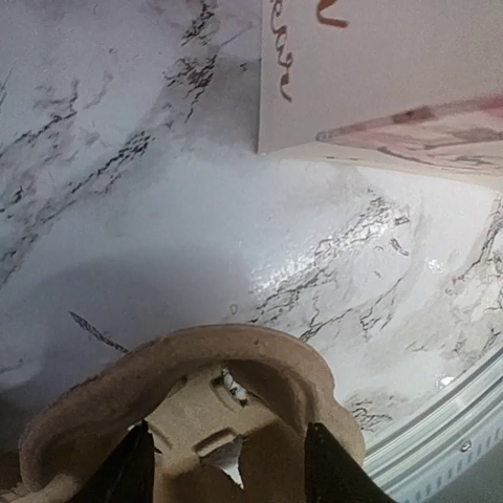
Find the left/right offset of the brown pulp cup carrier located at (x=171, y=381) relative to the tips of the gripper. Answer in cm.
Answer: Left 1.4 cm.
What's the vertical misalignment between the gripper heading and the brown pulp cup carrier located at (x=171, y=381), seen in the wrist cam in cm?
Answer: Up 2.4 cm.
